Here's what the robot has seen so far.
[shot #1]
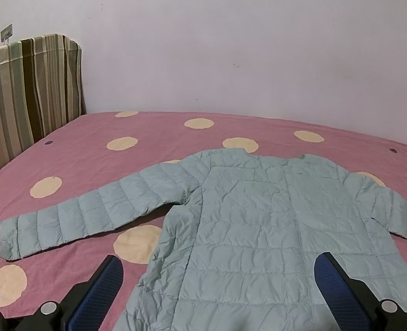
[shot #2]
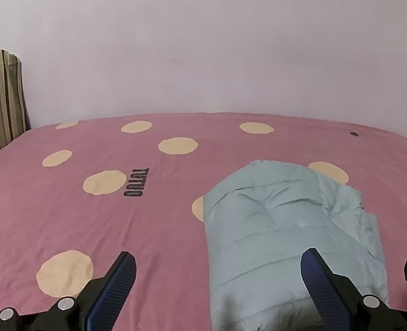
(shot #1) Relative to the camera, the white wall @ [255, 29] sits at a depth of 0.793 m.
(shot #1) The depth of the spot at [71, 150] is 0.729 m.
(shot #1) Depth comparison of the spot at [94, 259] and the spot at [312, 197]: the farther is the spot at [312, 197].
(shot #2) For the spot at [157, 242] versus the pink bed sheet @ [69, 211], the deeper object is the pink bed sheet @ [69, 211].
